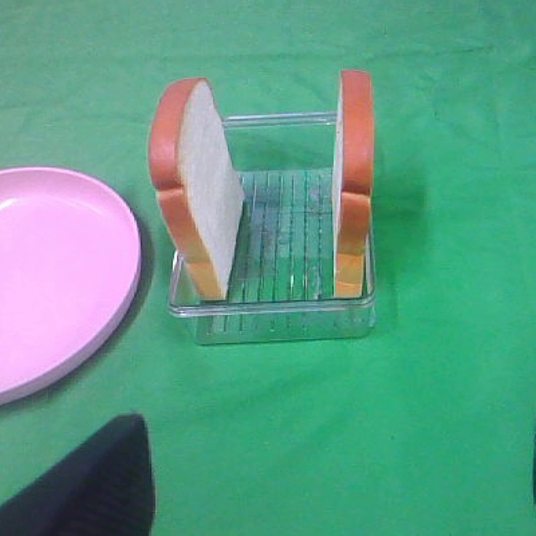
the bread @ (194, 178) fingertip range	12.6 in
